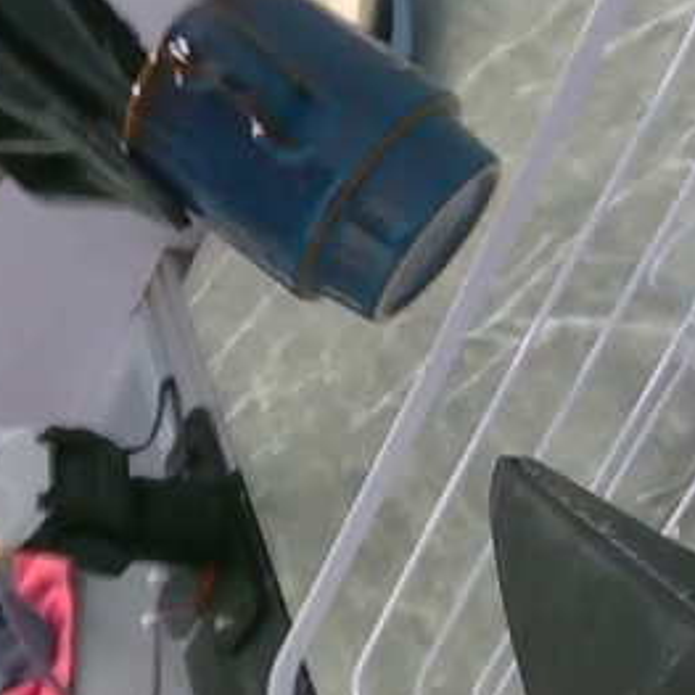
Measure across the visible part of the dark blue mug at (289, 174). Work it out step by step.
Real span ≈ 5.9 cm
Edges: (239, 249), (377, 46)
Span in pixels = √((377 − 239)² + (249 − 46)²) = 245 px
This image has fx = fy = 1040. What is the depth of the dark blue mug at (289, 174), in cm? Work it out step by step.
Depth = focal length × real span / span in pixels = 1040 × 5.9 / 245 = 25.0 cm
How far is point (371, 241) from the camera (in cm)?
24.2
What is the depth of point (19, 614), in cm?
101.7
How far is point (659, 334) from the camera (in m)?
0.43
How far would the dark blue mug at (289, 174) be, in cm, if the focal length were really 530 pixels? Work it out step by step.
Depth = focal length × real span / span in pixels = 530 × 5.9 / 245 = 12.8 cm
